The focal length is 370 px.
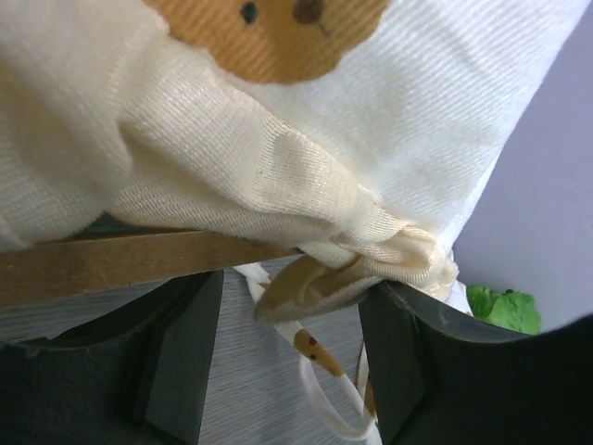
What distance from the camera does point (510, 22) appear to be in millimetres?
66

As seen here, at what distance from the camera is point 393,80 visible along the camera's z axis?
0.227 ft

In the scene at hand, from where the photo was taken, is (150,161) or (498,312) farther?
(498,312)

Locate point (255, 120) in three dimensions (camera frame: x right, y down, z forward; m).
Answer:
(-0.008, -0.020, 0.071)

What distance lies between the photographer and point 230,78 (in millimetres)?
66

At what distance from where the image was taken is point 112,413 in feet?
0.21

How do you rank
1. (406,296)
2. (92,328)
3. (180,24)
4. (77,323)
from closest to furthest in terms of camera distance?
1. (180,24)
2. (92,328)
3. (406,296)
4. (77,323)

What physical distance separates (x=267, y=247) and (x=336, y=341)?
21.1cm

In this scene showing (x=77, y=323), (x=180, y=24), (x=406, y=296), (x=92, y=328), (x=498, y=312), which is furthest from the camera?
(x=498, y=312)

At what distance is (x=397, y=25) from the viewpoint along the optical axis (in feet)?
0.20

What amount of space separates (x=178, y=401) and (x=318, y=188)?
68 millimetres

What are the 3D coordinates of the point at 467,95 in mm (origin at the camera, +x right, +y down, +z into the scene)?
(34, -26, 73)

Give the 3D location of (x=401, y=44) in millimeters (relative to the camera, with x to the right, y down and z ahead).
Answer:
(19, -32, 64)

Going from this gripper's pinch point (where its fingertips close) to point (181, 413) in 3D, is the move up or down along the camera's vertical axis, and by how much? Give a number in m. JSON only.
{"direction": "down", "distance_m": 0.033}

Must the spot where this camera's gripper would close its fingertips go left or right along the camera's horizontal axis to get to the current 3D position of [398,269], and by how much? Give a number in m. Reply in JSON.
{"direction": "right", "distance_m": 0.034}

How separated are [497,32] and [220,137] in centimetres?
5.4

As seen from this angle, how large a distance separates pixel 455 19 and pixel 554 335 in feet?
0.17

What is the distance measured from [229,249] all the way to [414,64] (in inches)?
2.39

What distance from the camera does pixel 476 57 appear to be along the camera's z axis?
0.222 feet

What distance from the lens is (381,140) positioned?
8.0 cm

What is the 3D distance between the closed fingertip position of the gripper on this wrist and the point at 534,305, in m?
0.46

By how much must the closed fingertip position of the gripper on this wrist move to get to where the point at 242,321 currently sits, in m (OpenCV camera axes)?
(-0.030, 0.039, 0.068)

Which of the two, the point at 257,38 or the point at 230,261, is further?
the point at 230,261

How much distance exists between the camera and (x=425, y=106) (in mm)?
73

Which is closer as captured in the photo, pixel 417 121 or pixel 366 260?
pixel 417 121

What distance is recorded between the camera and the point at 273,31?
6.2 cm
